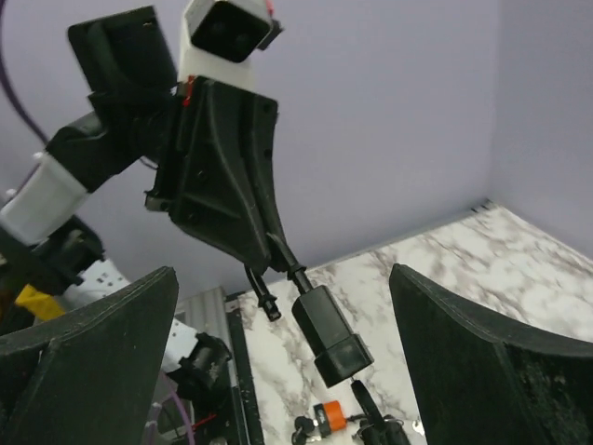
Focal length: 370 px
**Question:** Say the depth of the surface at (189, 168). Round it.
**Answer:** Its depth is about 9 inches.

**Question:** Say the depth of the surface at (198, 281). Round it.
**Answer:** Its depth is about 34 inches.

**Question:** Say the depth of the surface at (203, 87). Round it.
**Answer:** Its depth is about 9 inches.

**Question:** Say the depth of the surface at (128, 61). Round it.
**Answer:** Its depth is about 11 inches.

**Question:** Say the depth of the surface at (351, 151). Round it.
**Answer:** Its depth is about 32 inches.

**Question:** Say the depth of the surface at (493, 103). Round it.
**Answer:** Its depth is about 33 inches.

